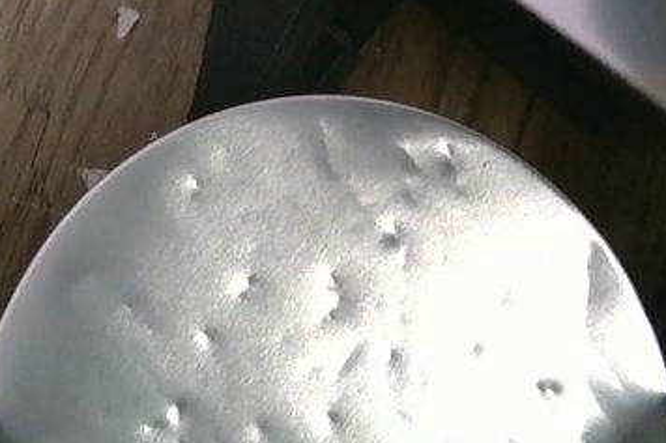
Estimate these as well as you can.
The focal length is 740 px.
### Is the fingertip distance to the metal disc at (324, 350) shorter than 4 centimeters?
yep

